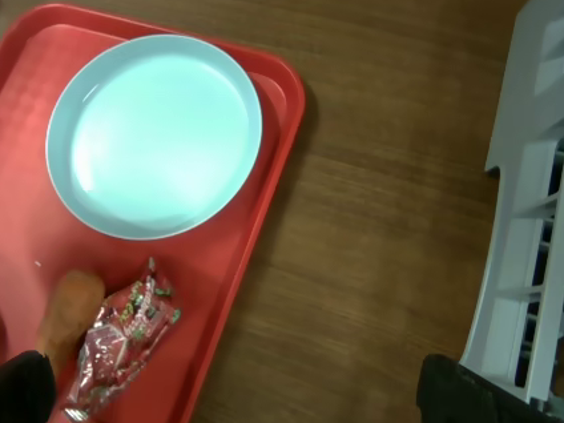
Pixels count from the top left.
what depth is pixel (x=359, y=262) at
approximately 13.4 inches
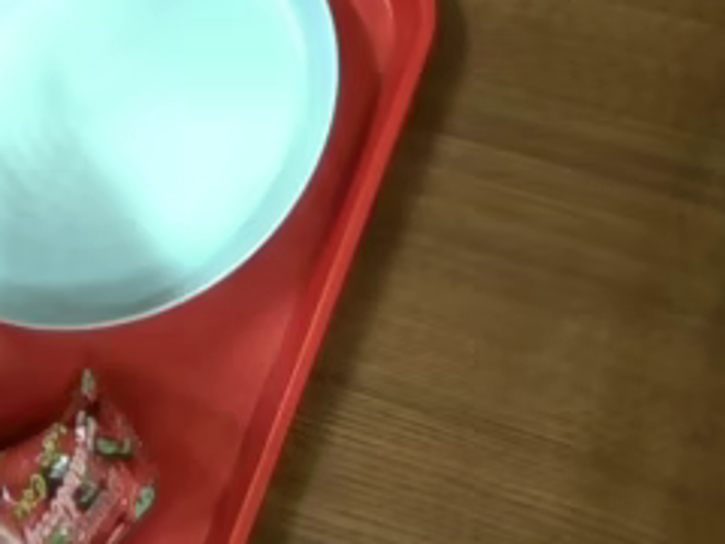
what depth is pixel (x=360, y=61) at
approximately 14.5 inches
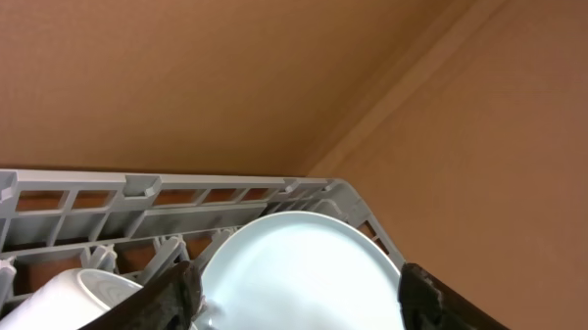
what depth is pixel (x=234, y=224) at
approximately 15.5 inches
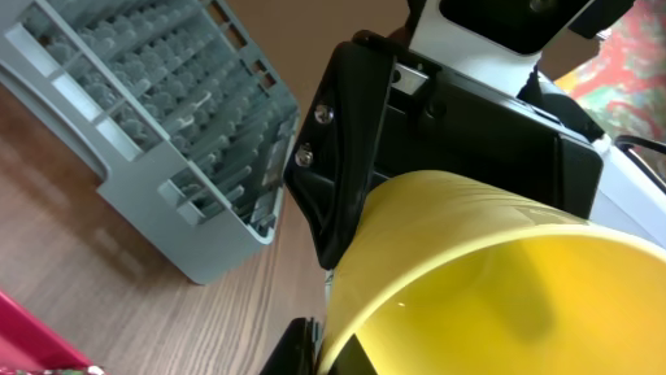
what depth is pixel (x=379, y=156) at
approximately 7.3 inches
